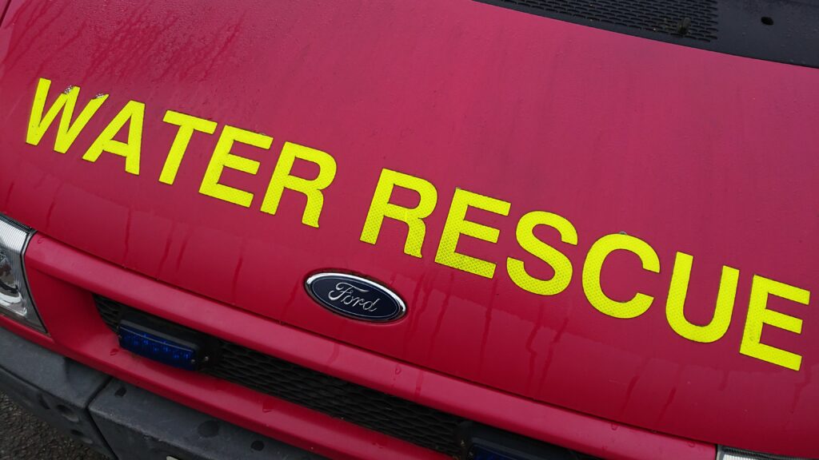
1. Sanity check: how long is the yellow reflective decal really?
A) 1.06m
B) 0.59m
A) 1.06m
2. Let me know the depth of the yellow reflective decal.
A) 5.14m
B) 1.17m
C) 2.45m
B) 1.17m
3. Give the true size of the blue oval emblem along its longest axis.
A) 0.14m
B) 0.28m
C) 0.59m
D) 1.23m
A) 0.14m
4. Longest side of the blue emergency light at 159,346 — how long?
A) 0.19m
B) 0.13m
B) 0.13m
